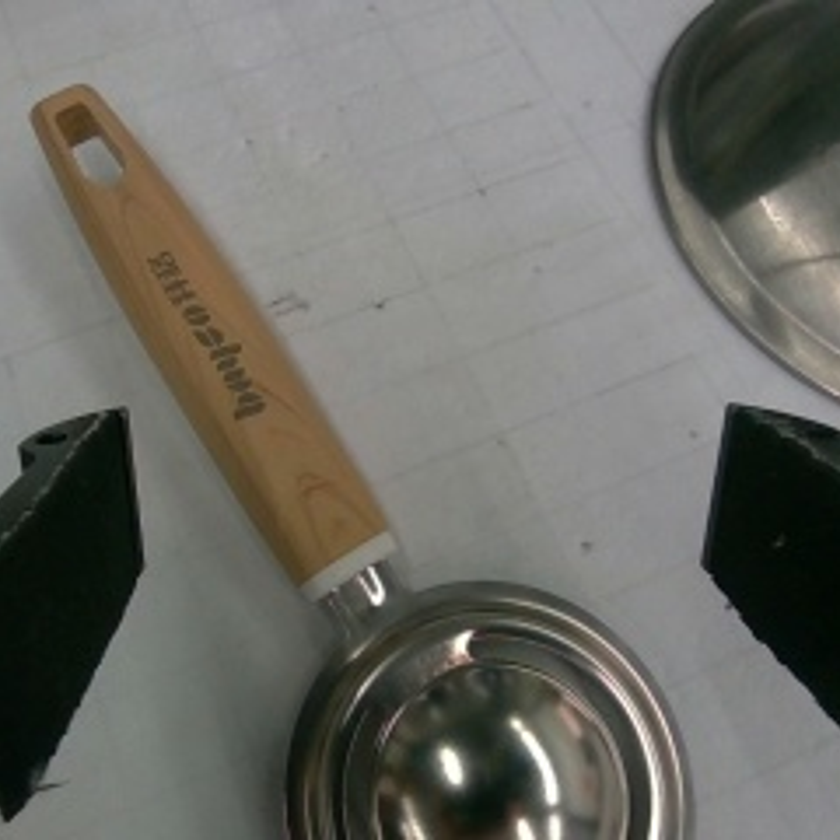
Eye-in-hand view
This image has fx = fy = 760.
If the picture loses rows of pixels from its bottom, does the steel-bowled ladle outlast the handle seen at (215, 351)?
no
Once the image is turned upside down by a half-turn rotation, is the handle on the left or right of the steel-bowled ladle?
right
Suppose the image is mirrored across its vertical midline. Is the handle then right or left of centre?
right
